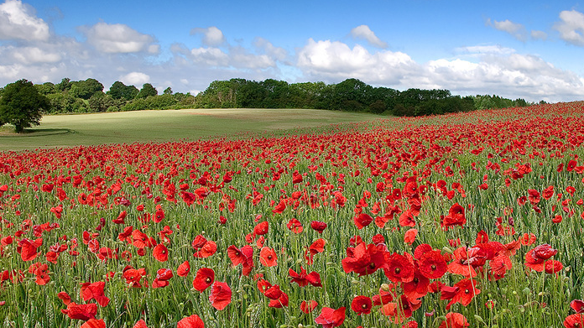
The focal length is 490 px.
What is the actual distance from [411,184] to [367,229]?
680mm

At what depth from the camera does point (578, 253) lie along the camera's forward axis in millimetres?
2581

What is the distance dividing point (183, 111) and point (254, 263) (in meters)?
63.3

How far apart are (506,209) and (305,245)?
5.36 feet

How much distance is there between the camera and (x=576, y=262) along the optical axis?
8.66ft

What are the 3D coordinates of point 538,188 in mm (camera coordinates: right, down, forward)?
(2700, 266, 5088)

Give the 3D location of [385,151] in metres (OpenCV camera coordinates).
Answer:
(1.75, -0.23, 9.01)

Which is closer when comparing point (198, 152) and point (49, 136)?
point (198, 152)

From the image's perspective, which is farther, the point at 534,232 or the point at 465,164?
the point at 465,164

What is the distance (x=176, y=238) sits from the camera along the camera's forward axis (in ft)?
14.0

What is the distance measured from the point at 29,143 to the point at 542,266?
31248mm

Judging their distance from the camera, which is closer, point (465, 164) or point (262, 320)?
point (262, 320)

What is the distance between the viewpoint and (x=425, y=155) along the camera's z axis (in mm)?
6874

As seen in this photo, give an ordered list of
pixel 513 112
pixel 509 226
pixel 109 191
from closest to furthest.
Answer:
pixel 509 226 < pixel 109 191 < pixel 513 112

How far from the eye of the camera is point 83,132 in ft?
123

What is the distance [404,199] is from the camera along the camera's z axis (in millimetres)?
4079

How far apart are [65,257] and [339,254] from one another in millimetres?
1877

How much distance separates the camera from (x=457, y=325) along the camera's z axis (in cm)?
176

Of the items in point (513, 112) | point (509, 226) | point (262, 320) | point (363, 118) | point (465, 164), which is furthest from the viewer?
point (363, 118)

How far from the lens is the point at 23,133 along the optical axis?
1493 inches

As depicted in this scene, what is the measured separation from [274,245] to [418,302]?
1.78 meters

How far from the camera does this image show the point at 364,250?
1664 mm

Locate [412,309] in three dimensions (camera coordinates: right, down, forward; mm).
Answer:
(450, 545, 1785)
